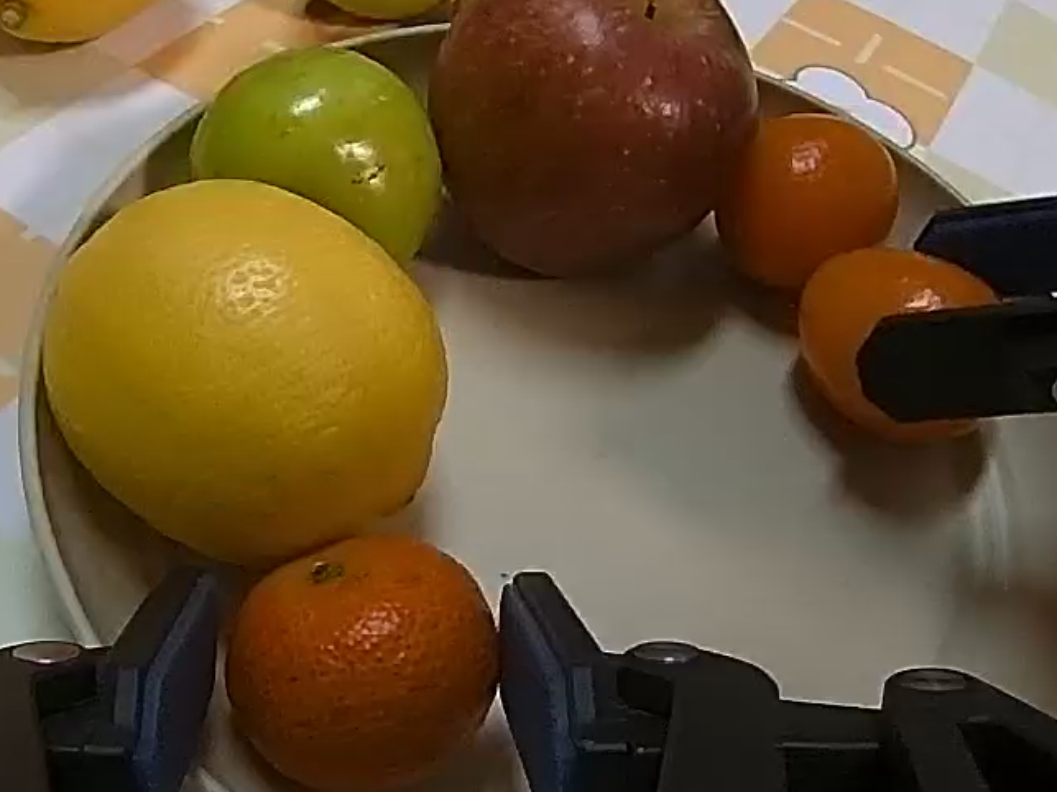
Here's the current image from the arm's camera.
Could you tell me the width of the lemon at pixel (239, 359)?
Options: 3.5cm | 5.7cm
Answer: 5.7cm
In this picture, how far from the camera is the plate at pixel (640, 441)?
Options: 41.4cm | 21.8cm
Answer: 21.8cm
which one is more distant the red apple at pixel (595, 84) or the lemon at pixel (239, 359)
Options: the lemon | the red apple
Answer: the red apple
The tangerine at pixel (367, 648) — depth?
Options: 24.1cm | 14.2cm
Answer: 14.2cm
